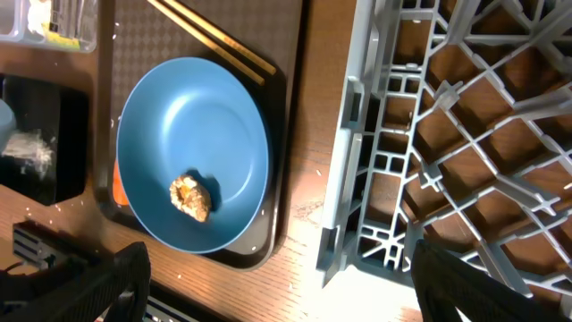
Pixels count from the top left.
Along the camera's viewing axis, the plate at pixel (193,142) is 34.9 centimeters out.
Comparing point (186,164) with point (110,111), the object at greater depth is point (110,111).
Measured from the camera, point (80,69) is 44.0 centimeters away.
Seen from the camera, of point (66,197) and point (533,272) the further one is point (66,197).
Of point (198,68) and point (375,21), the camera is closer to point (375,21).
